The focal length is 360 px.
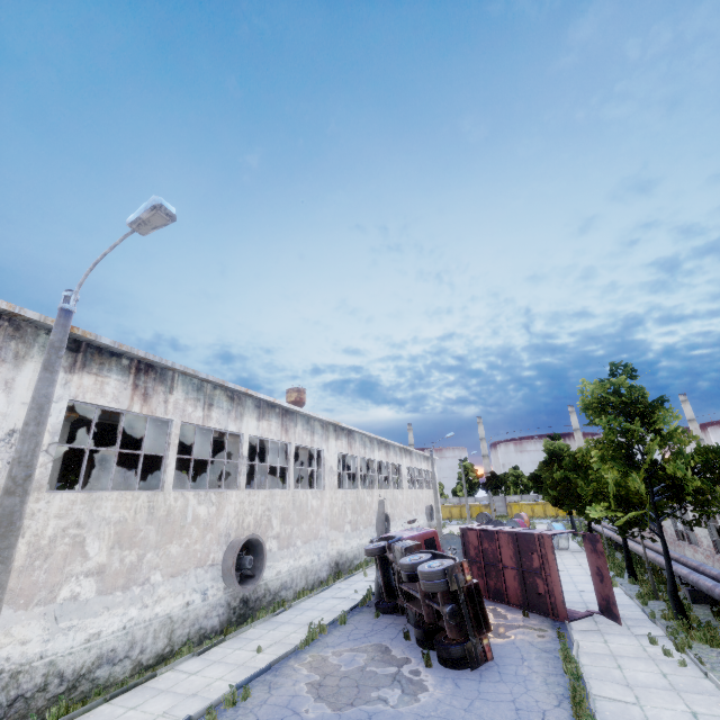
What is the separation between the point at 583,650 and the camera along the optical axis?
37.9 feet

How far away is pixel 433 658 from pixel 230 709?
20.1 feet

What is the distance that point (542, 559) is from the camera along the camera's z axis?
15023 mm

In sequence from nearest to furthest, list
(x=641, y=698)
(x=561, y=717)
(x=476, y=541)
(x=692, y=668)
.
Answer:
1. (x=561, y=717)
2. (x=641, y=698)
3. (x=692, y=668)
4. (x=476, y=541)

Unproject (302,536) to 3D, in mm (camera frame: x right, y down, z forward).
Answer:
(-3302, 10033, 20516)

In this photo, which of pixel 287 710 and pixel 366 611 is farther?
pixel 366 611

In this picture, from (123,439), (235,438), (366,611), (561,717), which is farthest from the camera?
(123,439)

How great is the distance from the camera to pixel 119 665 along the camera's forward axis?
10.8m

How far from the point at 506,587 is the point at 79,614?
16.2 meters

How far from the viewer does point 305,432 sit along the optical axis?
22.8m

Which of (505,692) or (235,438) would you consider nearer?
(505,692)

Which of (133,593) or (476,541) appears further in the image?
(476,541)

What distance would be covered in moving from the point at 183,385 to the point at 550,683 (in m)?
15.4

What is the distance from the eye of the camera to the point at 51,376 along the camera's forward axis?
652 centimetres

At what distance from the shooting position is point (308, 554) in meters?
20.8

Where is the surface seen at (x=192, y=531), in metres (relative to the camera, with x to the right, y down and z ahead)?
(-6.48, 6.65, 13.95)

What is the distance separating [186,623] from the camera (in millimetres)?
13023

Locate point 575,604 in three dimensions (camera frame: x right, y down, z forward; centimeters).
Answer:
(963, 1094, 1609)

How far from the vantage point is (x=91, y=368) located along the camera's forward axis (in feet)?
37.9

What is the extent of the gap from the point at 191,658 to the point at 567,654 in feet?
39.4

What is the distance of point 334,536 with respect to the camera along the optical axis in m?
23.9

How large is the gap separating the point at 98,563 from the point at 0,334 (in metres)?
7.06

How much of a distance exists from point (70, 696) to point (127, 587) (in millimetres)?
2551
